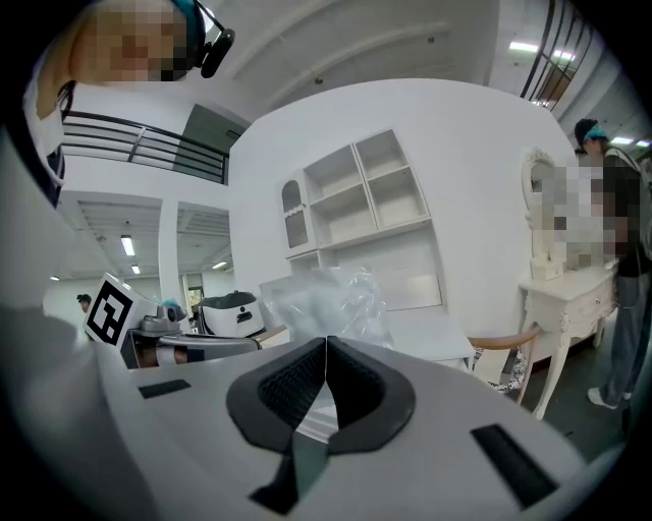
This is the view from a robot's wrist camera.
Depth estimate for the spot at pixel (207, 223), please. 2352 millimeters
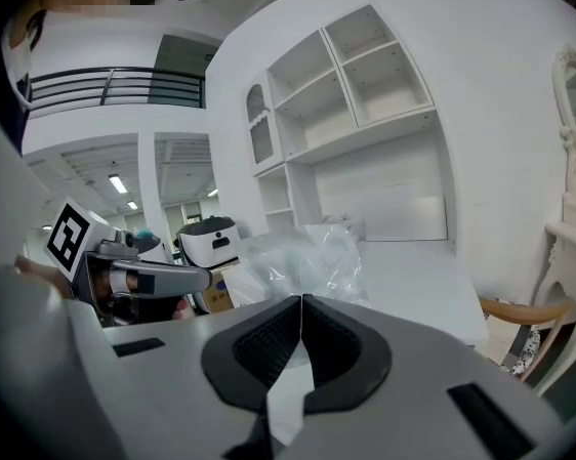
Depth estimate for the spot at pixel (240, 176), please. 1517 millimeters
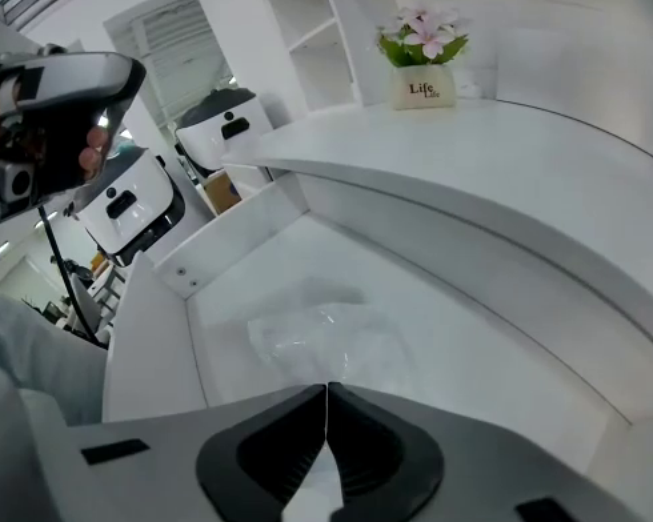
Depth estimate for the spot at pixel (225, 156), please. 559 millimeters
